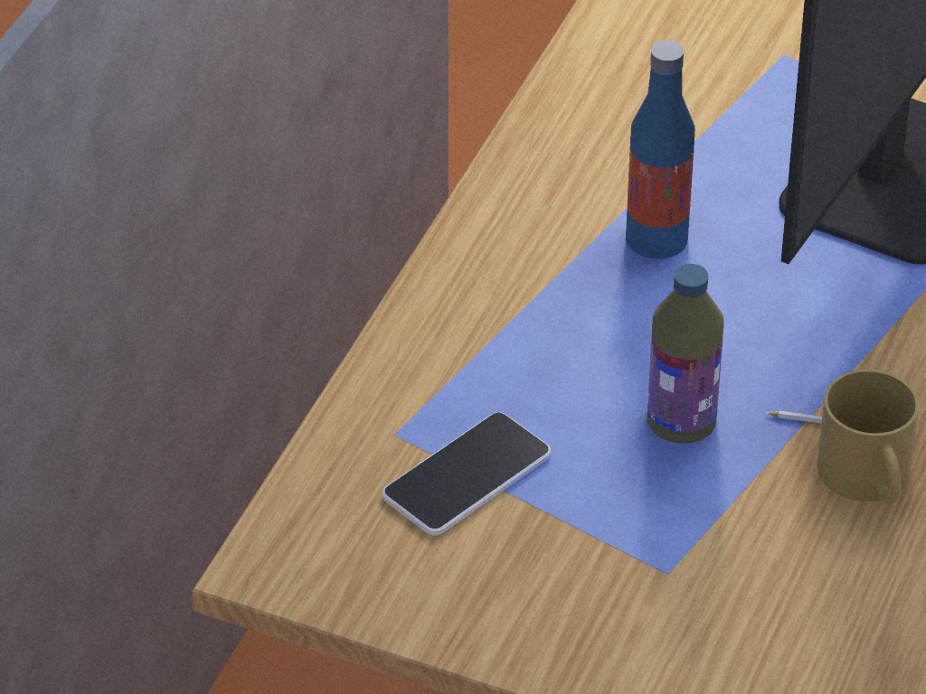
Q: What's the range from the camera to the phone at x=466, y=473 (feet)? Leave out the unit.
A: 10.2
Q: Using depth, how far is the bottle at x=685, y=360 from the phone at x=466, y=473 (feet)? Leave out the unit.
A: 0.7
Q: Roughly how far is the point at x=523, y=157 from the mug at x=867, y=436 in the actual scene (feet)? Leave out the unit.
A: 1.8
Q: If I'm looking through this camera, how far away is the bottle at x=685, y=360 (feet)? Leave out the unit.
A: 10.1
